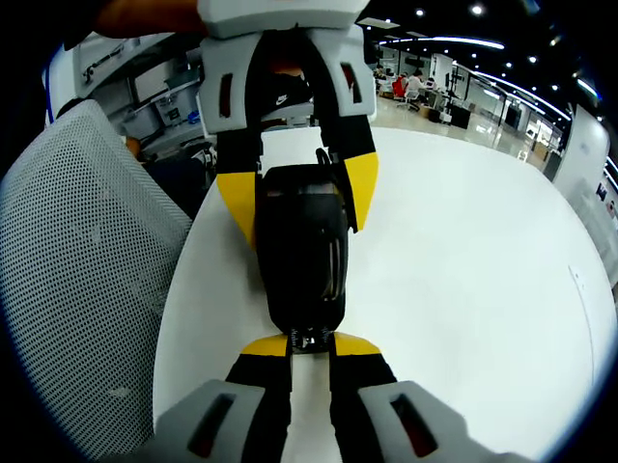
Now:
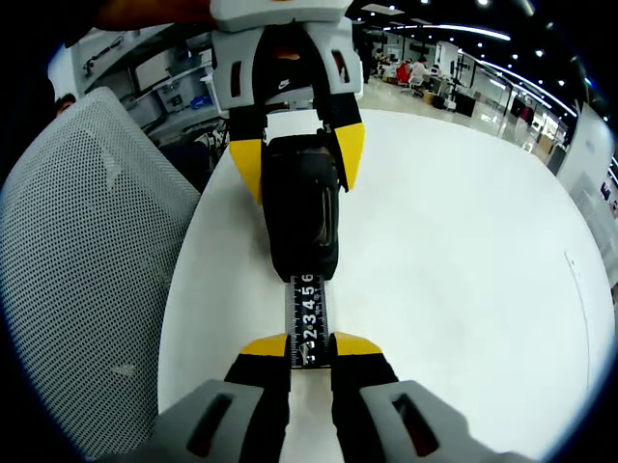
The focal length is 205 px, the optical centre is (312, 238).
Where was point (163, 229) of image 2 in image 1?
[153, 257]
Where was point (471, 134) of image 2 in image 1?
[469, 148]
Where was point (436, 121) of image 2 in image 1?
[433, 135]
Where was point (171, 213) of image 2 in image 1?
[160, 240]
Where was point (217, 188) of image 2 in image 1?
[210, 216]
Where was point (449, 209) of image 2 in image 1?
[454, 235]
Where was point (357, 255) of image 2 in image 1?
[360, 292]
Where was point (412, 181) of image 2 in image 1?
[416, 206]
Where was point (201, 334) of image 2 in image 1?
[195, 374]
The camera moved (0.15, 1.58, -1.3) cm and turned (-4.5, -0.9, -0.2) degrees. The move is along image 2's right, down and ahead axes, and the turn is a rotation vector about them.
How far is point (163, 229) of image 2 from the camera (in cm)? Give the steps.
In image 1: (153, 257)
Lens distortion: too large to triangulate
Depth ≈ 18.0 cm
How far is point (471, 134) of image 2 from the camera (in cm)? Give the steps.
In image 1: (469, 148)
Lens distortion: too large to triangulate
Depth ≈ 36.7 cm
